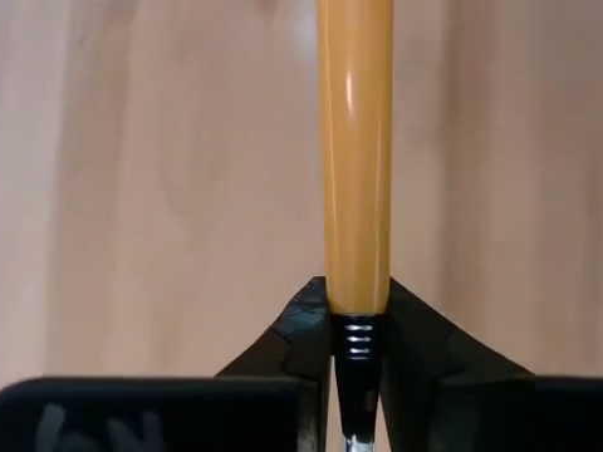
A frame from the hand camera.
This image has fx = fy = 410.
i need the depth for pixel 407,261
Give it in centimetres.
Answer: 20.7
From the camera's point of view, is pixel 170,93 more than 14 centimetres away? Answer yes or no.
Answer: Yes
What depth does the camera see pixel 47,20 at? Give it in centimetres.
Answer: 27.1
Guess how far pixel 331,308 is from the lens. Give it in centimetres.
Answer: 8.6
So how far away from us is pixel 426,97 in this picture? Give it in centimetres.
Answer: 21.3
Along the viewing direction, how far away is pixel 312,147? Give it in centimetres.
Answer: 22.4
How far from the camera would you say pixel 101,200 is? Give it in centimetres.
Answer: 24.8
